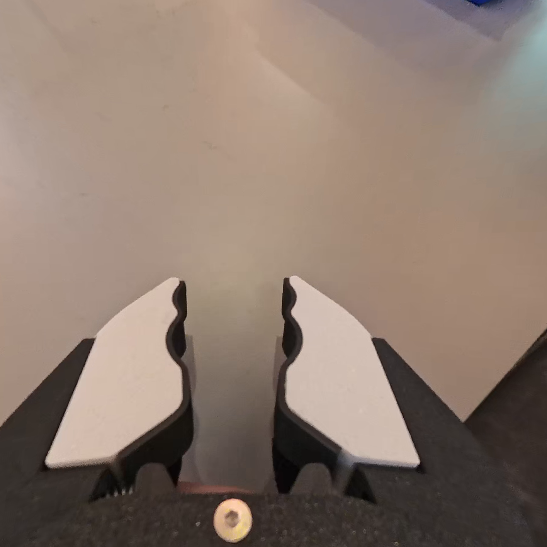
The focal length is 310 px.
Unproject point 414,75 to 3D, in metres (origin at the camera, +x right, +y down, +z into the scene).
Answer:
(0.110, -0.157, 0.286)

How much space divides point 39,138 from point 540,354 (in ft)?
1.112

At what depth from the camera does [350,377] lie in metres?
0.080

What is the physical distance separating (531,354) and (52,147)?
0.322 meters

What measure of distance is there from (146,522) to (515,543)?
0.059 metres

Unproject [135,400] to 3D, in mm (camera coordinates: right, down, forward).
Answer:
(-33, 30, 67)

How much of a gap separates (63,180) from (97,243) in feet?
0.184

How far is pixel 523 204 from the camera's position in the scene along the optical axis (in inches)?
9.22

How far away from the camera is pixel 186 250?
0.608ft

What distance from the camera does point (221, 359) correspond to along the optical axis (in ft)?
0.519

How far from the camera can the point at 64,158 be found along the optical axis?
0.205m

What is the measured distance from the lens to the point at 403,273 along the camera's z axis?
19.7 centimetres

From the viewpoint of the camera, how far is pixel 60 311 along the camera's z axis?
6.19 inches

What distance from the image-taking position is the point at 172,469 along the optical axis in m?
0.129

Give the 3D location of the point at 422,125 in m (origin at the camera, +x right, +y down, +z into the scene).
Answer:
(0.107, -0.107, 0.260)

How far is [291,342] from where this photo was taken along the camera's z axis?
0.101 metres

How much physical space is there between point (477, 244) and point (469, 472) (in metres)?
0.186

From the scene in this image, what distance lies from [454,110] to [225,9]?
0.708ft
